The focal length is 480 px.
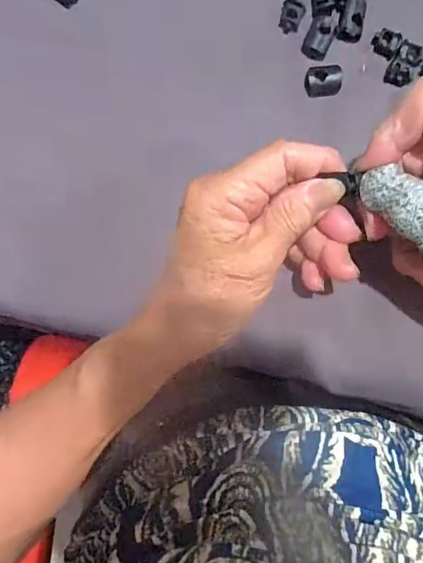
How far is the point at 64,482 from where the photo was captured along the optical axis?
0.266 metres

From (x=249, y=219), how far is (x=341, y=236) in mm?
49

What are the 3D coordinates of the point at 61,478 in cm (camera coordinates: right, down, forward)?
(-8.2, 10.9, 26.3)

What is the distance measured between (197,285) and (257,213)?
1.87 inches

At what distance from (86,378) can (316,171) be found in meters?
0.153

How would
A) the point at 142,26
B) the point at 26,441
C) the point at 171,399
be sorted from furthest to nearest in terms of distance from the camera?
1. the point at 142,26
2. the point at 171,399
3. the point at 26,441

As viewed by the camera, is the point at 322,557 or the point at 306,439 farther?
the point at 306,439

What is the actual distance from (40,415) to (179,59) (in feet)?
1.838

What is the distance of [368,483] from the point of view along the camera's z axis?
266 mm

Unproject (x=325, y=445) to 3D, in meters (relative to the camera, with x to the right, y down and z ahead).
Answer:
(0.071, 0.103, 0.287)

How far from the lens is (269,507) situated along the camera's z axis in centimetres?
25.8

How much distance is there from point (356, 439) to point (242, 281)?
143 mm

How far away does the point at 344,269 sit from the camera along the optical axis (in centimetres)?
23.9

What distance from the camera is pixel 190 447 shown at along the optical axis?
0.314 meters

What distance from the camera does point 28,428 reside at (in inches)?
10.05

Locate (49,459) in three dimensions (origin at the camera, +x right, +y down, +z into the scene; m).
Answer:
(-0.087, 0.096, 0.258)

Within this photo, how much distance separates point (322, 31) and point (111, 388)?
0.766ft

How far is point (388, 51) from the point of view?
28.3 cm

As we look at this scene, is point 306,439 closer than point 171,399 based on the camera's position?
Yes

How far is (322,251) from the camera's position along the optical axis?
247 mm

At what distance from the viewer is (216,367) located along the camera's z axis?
1.164 ft

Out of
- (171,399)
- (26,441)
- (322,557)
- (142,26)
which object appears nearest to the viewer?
(322,557)

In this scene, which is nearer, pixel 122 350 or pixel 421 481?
pixel 122 350
